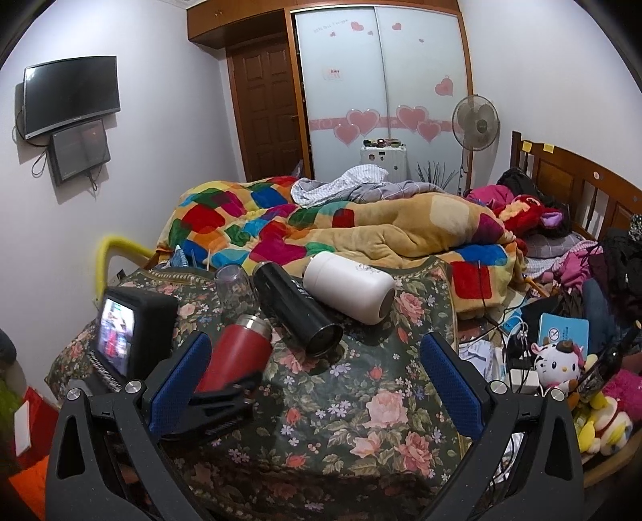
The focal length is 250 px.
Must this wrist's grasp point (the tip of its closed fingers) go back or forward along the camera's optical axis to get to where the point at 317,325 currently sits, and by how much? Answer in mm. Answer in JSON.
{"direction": "forward", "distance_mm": 185}

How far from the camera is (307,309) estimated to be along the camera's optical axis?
0.34 meters

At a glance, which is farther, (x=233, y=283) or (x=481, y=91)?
(x=481, y=91)

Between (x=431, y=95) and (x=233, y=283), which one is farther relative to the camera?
(x=431, y=95)

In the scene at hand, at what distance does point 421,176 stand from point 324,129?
955 millimetres

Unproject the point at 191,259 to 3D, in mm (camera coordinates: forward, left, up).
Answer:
(739, 394, 19)

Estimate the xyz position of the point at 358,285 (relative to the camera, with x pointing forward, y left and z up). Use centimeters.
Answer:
(34.2, -6.3, -2.8)

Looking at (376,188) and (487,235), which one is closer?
(487,235)

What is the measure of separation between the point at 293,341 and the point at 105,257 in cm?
136.9

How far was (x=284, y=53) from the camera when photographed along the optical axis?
6.443ft

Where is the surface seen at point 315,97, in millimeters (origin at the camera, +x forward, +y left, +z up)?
(1778, -21, 1443)

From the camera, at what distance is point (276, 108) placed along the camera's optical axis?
2363 millimetres

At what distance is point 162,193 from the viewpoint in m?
1.61

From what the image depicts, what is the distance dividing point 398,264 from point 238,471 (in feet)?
1.90

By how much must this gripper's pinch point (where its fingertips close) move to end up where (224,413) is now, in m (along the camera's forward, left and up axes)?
(0.013, 0.063, -0.067)

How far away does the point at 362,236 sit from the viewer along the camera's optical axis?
72.1cm

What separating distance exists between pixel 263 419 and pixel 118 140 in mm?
1770

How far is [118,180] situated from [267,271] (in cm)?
148.5

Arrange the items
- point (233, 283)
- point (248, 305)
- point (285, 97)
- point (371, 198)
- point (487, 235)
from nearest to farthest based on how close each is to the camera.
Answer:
point (233, 283)
point (248, 305)
point (487, 235)
point (371, 198)
point (285, 97)

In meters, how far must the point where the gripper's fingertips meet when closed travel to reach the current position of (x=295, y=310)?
0.22

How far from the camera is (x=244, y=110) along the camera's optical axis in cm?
241.2

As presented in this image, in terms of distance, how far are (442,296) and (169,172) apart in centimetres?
204.1

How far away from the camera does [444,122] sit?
166.8cm

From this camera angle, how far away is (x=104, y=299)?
140 millimetres

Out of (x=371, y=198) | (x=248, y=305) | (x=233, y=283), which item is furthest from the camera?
(x=371, y=198)

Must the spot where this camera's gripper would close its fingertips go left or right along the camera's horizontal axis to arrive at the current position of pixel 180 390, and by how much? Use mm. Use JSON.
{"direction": "left", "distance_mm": 55}

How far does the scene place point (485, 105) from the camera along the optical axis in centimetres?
111.9
